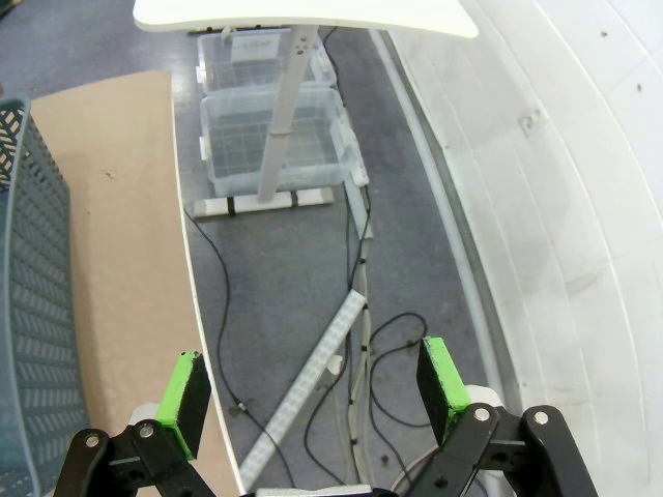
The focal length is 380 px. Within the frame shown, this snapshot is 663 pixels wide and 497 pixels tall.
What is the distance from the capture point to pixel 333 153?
147.2cm

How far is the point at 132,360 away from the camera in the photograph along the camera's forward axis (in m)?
0.287

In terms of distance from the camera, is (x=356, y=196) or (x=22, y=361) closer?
(x=22, y=361)

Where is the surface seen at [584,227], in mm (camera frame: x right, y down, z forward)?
(728, -92, 914)

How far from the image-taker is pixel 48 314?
22.9 cm

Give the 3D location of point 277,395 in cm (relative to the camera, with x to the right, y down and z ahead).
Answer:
(-17.1, 42.9, 113.7)

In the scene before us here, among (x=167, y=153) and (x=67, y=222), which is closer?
(x=67, y=222)

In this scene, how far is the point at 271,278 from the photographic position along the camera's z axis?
1253 mm

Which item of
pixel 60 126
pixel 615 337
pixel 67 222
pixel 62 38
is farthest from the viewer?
pixel 62 38

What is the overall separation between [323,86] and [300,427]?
4.091 feet

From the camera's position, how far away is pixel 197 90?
141.9 centimetres

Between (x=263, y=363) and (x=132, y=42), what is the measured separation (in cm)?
158.9

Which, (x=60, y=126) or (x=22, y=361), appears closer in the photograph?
(x=22, y=361)

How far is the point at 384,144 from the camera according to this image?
1543 millimetres

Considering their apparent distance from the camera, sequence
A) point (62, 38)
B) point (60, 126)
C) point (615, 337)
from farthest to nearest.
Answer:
point (62, 38), point (615, 337), point (60, 126)

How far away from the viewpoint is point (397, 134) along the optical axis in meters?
1.578

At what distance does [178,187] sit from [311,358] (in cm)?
93.0

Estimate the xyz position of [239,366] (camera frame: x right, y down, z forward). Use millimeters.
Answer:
(-288, 336, 1138)

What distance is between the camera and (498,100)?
114.7cm

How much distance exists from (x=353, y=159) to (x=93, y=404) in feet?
3.992

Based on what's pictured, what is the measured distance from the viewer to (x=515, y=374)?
1.261 meters

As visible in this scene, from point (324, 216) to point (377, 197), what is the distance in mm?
235

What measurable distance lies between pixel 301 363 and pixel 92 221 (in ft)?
3.149
